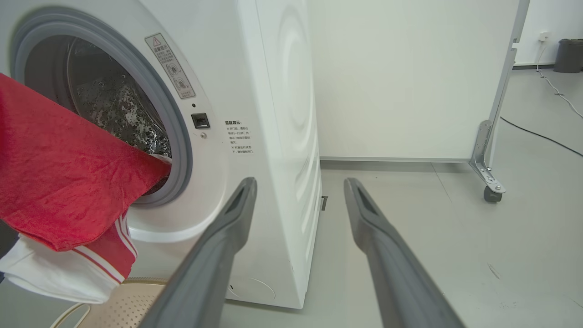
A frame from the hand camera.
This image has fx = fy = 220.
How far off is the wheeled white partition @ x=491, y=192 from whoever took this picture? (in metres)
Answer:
0.696 m.
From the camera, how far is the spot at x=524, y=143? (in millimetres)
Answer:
1005 mm.
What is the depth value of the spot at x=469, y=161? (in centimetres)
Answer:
82.5 cm.
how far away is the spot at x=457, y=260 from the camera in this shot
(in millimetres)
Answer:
567 mm.
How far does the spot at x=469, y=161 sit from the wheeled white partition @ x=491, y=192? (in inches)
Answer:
6.8 in.
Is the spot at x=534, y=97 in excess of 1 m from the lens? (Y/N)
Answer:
Y.
